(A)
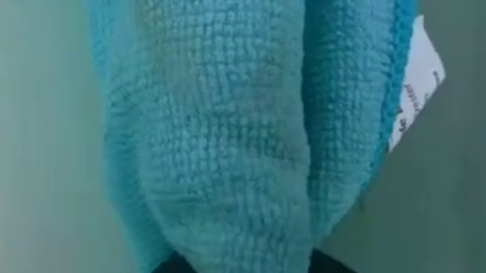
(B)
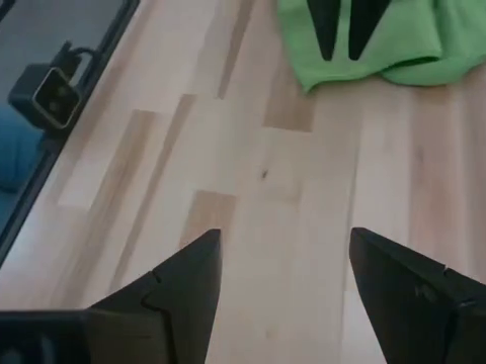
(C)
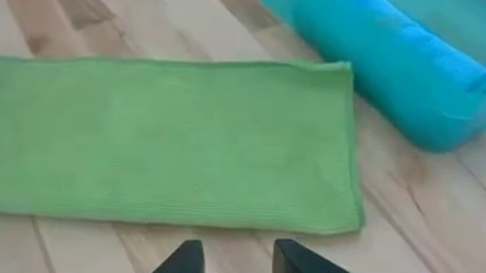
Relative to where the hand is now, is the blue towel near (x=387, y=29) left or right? right
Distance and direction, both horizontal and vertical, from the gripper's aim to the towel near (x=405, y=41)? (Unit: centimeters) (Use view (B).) 13.2 centimeters to the right; 7.5 centimeters up
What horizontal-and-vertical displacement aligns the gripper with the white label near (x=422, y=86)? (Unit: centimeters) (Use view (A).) 4.3 centimeters to the right; 3.7 centimeters up
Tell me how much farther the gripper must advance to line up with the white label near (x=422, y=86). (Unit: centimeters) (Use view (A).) 1.4 centimeters
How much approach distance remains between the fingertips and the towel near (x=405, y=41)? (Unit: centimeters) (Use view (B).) 24.1 centimeters
